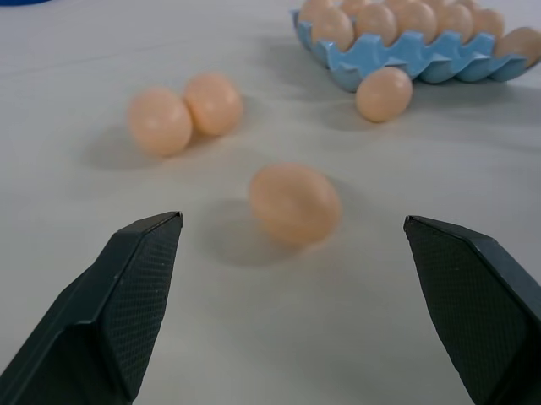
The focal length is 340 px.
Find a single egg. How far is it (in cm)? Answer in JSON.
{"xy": [294, 202], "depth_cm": 14.8}
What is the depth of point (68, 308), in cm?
5.9
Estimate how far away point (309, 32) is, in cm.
33.5
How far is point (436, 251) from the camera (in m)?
0.085
